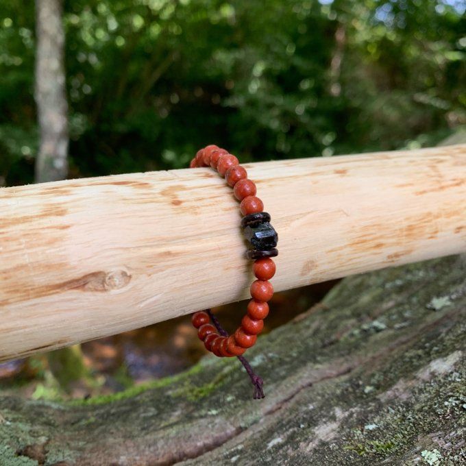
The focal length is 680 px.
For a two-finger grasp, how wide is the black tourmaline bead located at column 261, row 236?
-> 0.012m.
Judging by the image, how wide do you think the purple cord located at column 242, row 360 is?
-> 0.002m.
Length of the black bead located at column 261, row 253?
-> 0.011m.
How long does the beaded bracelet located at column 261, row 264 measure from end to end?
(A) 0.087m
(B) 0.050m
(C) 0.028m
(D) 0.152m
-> (A)
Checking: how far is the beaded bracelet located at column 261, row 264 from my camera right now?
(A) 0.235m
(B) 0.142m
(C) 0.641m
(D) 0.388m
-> (A)
